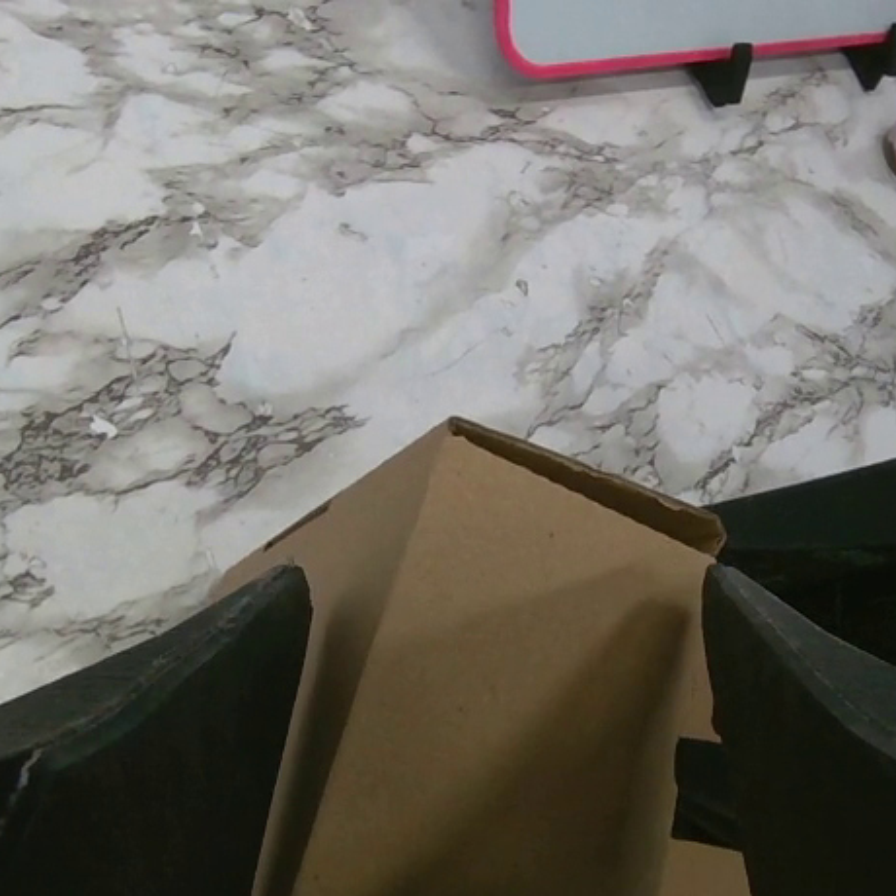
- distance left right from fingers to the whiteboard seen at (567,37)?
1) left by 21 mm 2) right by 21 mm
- 2)
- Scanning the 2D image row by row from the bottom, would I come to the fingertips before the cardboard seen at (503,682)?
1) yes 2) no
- 2)
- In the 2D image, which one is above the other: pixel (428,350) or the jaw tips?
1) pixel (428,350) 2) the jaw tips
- 1)
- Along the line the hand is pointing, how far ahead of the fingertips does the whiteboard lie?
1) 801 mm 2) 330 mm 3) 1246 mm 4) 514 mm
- 2)
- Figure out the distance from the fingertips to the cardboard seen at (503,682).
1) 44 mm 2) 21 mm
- 2)
